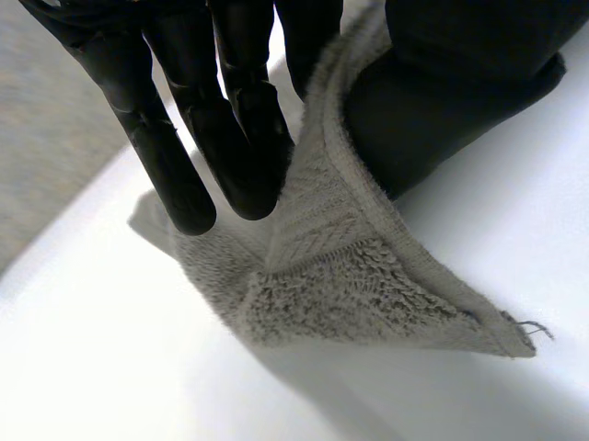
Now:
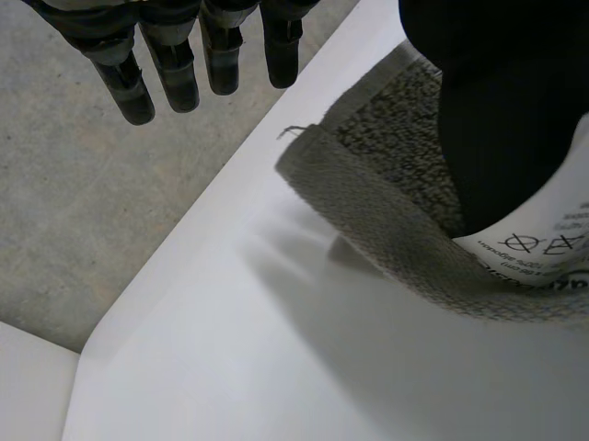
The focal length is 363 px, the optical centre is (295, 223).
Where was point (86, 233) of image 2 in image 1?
out of view
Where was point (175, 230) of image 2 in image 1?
[82, 194]
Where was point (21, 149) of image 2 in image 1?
out of view
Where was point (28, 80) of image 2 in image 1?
out of view
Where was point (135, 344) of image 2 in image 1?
[44, 277]
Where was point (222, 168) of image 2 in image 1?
[125, 147]
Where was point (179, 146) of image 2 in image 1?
[88, 126]
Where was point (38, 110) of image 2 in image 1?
out of view
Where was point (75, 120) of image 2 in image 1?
out of view
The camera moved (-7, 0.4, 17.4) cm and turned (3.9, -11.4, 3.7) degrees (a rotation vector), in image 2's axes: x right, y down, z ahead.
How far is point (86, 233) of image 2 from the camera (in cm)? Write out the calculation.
In image 1: out of view, so can't triangulate
Depth ≈ 48.0 cm
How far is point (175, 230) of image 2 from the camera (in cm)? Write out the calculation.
In image 1: (82, 194)
Lens distortion: small
Corrected for the turn = (82, 194) rotated by (-3.9, 11.4, -3.7) degrees = (170, 231)
Disparity in x = 170 - 175 = -5 px, too small to triangulate
Depth ≈ 51.2 cm
